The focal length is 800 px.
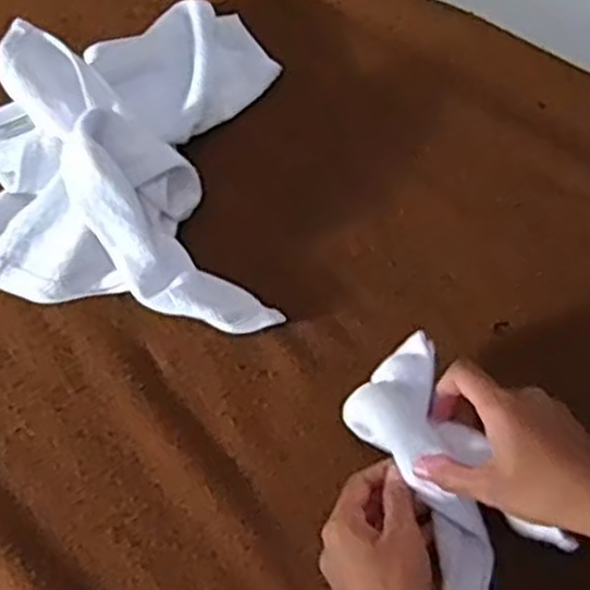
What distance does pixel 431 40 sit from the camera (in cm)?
64.0

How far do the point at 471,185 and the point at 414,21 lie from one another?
161 millimetres

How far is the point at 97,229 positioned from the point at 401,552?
0.303 m

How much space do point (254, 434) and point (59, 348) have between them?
15.7 cm

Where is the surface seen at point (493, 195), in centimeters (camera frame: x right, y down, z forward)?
(15.3, -7.7, 59.6)

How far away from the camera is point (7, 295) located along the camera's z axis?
2.045 feet

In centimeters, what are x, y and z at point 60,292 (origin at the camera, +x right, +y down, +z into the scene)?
(-17.0, -0.4, 61.5)

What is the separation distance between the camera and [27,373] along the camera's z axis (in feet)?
1.974

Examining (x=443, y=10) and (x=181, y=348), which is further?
(x=443, y=10)

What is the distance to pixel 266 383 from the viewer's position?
22.74 inches

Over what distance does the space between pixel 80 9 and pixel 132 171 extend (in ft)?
0.777

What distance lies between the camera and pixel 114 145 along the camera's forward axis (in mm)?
589

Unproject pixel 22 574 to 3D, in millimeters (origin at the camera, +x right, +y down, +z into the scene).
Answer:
(-176, 182, 564)

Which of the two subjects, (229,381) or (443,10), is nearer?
(229,381)

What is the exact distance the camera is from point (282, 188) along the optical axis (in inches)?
24.74

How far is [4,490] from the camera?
0.578 meters

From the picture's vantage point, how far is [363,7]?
26.37 inches

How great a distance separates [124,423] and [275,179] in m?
0.213

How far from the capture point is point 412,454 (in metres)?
0.486

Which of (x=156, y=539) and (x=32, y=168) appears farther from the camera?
(x=32, y=168)
